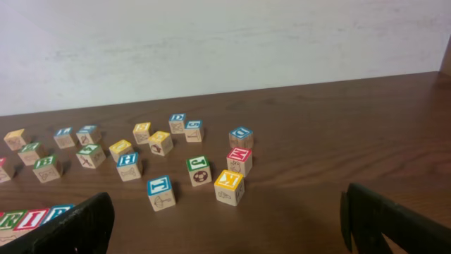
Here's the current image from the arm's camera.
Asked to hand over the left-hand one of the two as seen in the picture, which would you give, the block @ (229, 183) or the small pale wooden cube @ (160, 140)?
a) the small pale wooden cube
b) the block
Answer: a
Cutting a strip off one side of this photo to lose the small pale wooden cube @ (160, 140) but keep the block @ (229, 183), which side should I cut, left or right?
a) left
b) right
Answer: a
